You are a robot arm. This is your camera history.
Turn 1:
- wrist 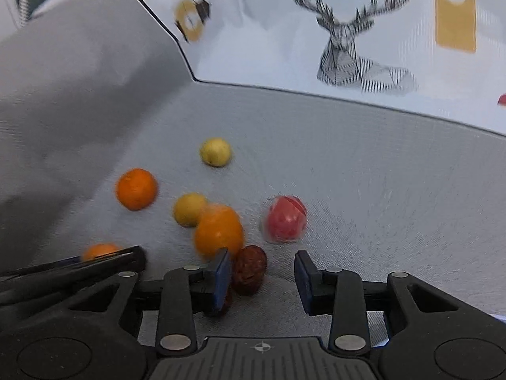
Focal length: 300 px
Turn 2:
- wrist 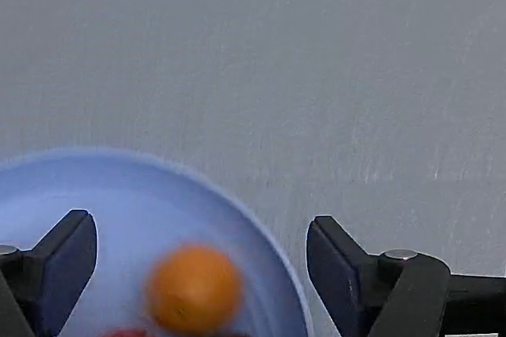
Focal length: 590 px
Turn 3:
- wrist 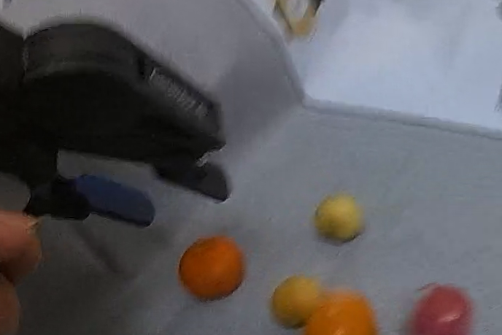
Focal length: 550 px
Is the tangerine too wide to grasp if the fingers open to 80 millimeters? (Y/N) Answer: N.
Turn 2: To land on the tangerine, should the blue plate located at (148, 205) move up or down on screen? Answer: Down.
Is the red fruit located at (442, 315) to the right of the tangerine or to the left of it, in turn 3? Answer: Right.
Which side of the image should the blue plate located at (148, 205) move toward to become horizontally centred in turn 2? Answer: Right.
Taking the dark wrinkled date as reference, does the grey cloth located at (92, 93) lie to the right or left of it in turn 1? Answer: Left.
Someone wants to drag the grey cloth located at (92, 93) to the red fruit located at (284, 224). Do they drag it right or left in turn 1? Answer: Right.
